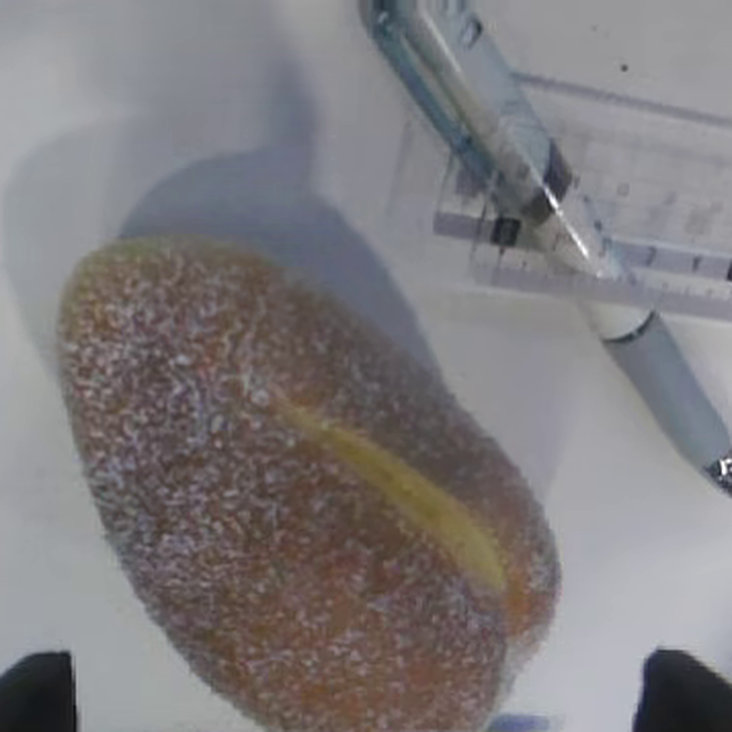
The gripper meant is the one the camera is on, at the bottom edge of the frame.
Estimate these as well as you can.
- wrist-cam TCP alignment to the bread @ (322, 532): Left 5 mm, up 12 mm.
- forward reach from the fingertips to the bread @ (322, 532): 28 mm.
